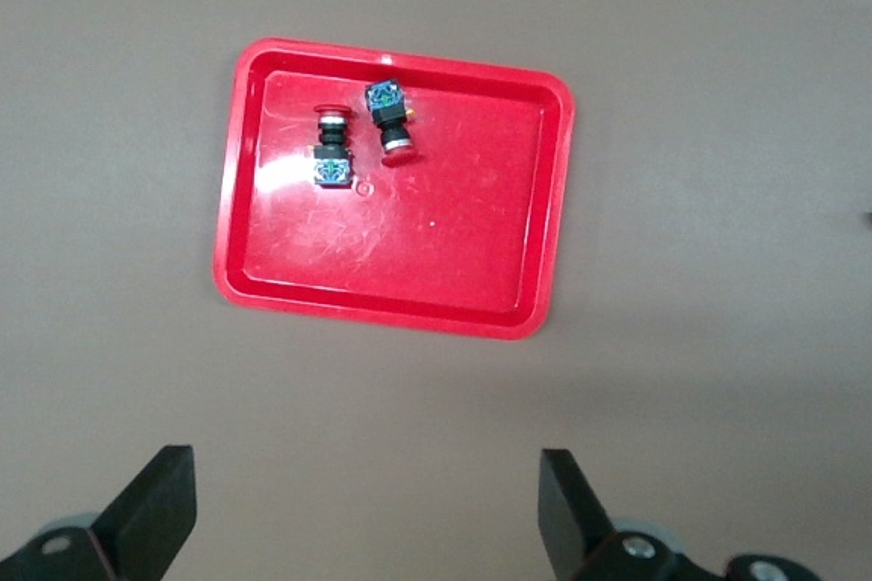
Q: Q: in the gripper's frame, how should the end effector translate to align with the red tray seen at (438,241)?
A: right: 44 millimeters; up: 45 millimeters
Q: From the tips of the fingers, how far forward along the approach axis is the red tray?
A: around 444 millimeters
